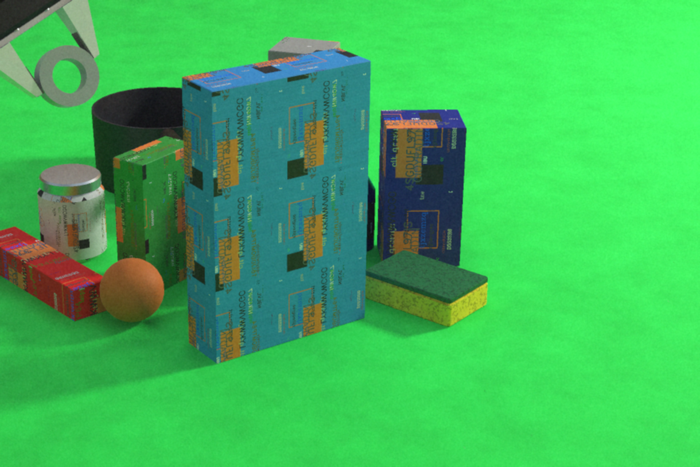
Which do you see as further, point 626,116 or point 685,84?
point 685,84

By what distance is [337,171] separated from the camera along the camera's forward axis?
1.509 meters

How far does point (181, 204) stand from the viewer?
1643 mm

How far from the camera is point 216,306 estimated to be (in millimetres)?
1475

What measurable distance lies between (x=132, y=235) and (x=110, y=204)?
10.92 inches

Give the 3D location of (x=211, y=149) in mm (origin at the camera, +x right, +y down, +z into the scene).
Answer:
(-129, -78, 1412)

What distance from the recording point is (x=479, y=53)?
2.522 metres

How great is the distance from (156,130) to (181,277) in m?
0.259

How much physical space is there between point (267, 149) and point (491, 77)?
1011mm

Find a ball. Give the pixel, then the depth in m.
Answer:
[131, 290], 1.543 m

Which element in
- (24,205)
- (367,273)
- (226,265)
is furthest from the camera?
(24,205)

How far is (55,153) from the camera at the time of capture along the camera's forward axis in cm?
204.4

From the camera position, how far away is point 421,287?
1.594m

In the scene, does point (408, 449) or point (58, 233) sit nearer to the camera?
point (408, 449)

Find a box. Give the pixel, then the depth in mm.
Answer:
[152, 207], 1602 mm

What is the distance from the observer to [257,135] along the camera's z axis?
1.435m

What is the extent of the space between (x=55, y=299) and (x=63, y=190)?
0.467 ft

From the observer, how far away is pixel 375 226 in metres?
1.830

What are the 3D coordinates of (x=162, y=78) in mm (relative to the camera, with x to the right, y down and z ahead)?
(-293, -242, 2363)
